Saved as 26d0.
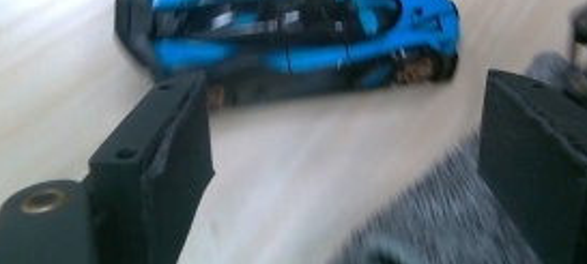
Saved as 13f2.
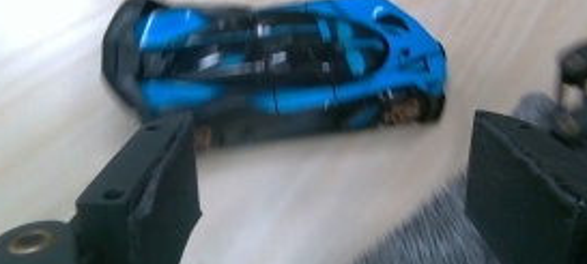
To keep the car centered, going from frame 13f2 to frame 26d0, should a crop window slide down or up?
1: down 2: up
2: up
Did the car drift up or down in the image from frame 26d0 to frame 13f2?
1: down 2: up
1: down
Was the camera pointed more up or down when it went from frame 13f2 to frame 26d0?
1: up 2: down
2: down
